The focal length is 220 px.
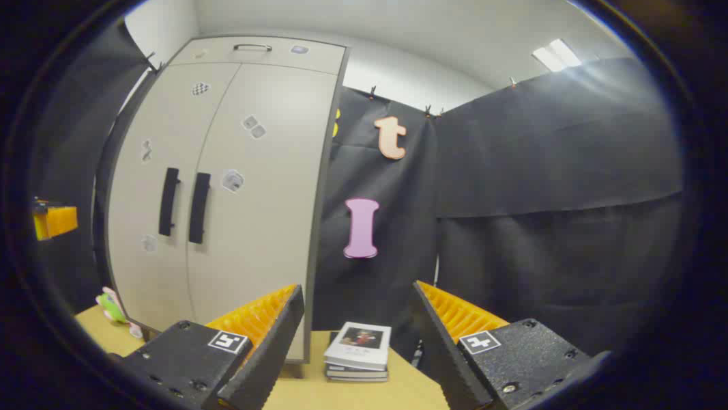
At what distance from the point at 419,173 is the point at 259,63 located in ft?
3.304

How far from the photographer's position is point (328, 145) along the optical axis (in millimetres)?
443

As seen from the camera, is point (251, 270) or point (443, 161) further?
point (443, 161)

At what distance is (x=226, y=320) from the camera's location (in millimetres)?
80

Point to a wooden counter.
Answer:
(354,408)

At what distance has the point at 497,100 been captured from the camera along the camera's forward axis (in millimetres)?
880

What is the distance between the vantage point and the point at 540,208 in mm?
700

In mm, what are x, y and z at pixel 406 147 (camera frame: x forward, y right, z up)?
(1194, 244, 368)

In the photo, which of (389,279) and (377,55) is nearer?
(389,279)

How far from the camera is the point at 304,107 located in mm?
430

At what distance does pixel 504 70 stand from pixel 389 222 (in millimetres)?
2485

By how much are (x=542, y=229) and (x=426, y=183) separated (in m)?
0.693

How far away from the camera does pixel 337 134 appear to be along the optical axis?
103.8 centimetres

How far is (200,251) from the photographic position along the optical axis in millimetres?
334

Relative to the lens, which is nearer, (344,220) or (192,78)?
(192,78)

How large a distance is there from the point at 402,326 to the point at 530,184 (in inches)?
42.85

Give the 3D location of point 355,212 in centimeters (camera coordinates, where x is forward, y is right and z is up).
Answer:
(104.9, -4.2, -3.9)

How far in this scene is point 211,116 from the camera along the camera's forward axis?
0.352 meters
